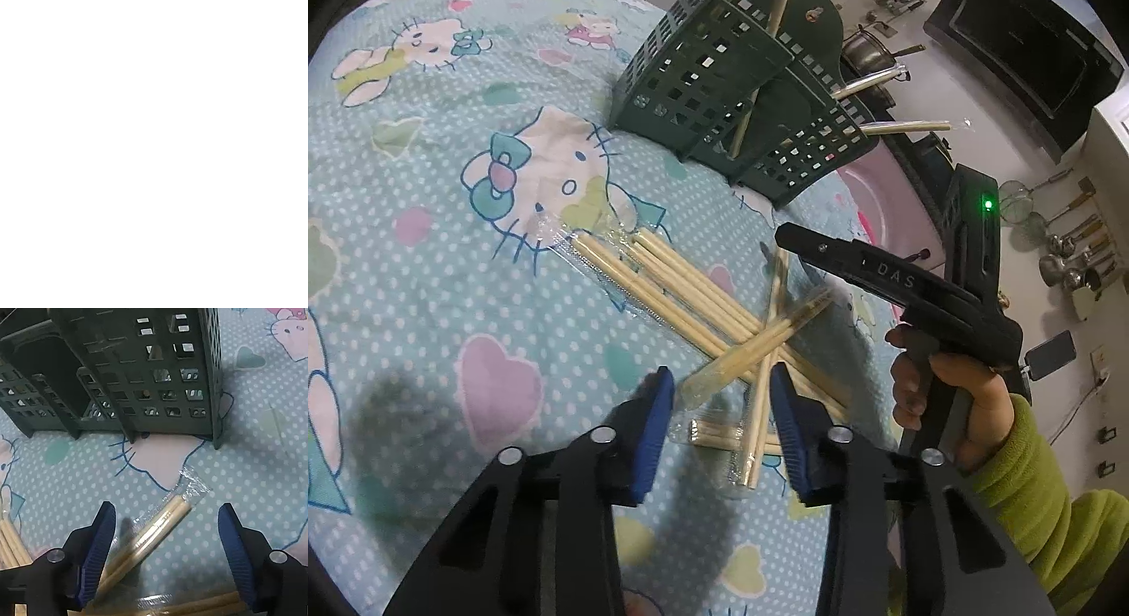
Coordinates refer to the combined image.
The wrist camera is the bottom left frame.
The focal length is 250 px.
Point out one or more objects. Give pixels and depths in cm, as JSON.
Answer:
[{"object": "green holder", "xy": [137, 353], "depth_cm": 10.0}]

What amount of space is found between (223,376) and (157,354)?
0.083m

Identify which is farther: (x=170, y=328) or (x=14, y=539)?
(x=14, y=539)

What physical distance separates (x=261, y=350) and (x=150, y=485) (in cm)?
14.0

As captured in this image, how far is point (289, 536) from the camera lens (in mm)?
108

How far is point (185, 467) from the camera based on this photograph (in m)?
0.144

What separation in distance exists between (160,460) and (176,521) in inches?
1.58

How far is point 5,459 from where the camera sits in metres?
0.194

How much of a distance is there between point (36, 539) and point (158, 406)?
0.118 metres

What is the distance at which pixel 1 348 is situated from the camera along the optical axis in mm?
105

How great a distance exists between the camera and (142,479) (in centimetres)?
14.8

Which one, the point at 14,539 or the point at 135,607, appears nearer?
the point at 135,607

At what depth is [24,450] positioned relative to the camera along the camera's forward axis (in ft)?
0.626

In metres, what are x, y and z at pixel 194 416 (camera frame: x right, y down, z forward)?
(0.023, -0.025, 0.134)

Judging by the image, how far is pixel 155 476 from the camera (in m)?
0.146

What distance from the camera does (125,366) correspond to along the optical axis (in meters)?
0.108

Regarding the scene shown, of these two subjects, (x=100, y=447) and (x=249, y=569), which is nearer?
(x=249, y=569)

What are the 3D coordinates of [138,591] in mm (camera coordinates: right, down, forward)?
(-9, 68, 116)
